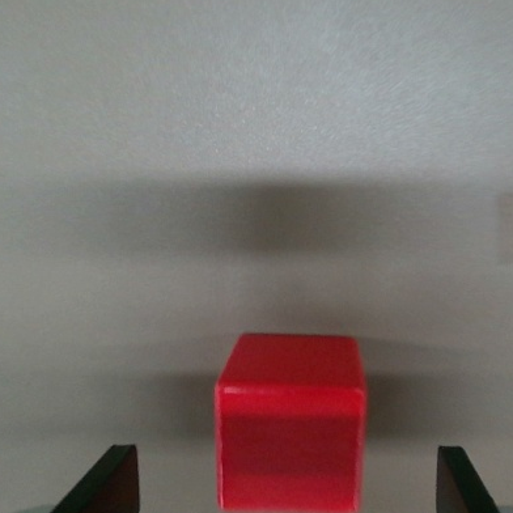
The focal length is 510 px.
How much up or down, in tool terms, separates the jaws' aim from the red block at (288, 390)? Up: 0.8 in.
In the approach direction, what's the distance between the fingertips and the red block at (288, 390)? 0.3 in.
